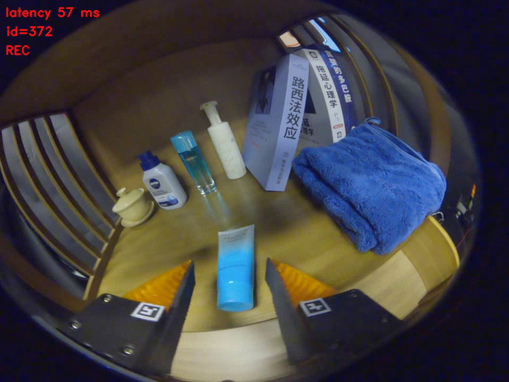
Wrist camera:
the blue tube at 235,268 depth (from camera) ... 140 mm
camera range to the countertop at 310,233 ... 189 mm
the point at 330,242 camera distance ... 169 mm
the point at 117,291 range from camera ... 145 mm
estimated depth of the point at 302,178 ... 231 mm
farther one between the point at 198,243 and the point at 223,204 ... the point at 223,204
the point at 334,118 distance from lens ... 233 mm
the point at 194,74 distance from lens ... 262 mm
